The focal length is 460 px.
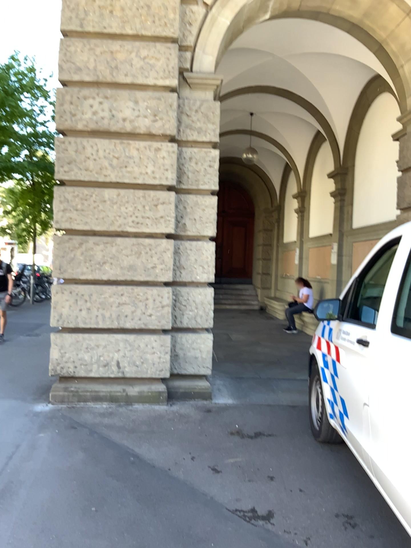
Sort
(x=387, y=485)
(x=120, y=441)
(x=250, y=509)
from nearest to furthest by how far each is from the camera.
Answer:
(x=387, y=485)
(x=250, y=509)
(x=120, y=441)

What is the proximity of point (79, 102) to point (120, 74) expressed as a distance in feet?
1.66

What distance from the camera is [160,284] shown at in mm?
4895

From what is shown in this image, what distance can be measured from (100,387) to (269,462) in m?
2.08

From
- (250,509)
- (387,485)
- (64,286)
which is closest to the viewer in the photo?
(387,485)

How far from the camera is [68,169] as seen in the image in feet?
15.5

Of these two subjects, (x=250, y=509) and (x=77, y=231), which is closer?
(x=250, y=509)

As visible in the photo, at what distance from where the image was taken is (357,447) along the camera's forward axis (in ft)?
9.34

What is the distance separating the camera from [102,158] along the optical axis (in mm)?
4758

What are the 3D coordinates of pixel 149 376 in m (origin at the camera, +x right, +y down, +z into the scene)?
(-0.60, 1.11, 4.88)

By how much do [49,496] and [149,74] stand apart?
12.9 ft

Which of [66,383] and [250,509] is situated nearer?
[250,509]

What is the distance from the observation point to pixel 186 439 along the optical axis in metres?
3.96

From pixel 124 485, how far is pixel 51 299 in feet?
7.67

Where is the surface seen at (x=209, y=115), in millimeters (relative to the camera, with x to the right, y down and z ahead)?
(37, -1689, 4957)

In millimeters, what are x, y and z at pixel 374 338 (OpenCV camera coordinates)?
(915, 358, 2504)

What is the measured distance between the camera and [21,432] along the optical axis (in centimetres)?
391

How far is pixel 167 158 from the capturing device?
487cm

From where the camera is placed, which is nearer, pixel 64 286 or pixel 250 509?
pixel 250 509

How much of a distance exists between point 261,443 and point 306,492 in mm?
869

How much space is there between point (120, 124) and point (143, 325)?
2108 millimetres

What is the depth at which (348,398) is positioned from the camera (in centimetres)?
305

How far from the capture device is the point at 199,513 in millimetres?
2760
